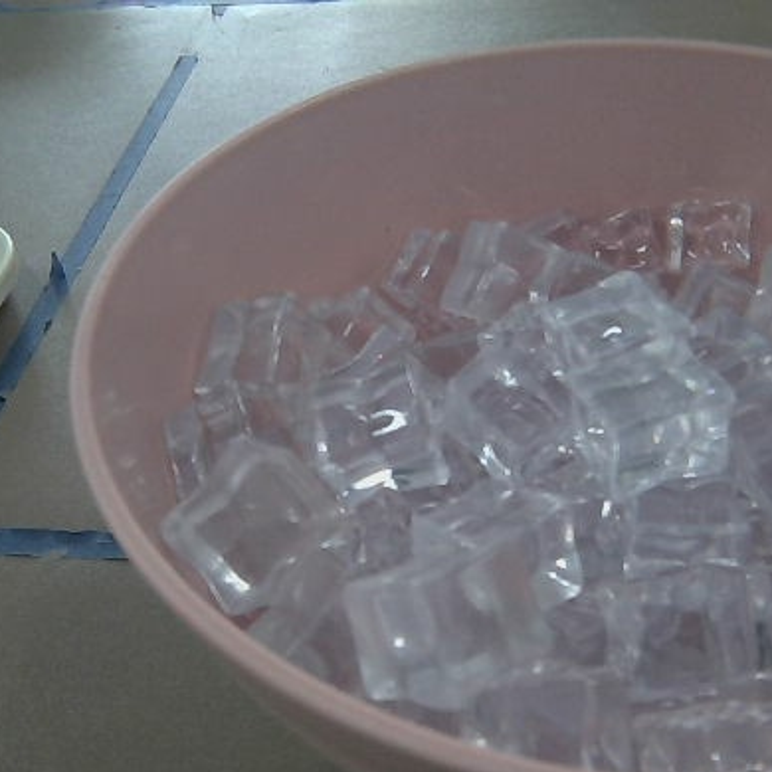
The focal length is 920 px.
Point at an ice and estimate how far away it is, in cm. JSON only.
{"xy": [264, 509], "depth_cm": 16.5}
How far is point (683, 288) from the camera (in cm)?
22.7
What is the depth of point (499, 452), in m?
0.185
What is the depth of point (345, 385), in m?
0.192
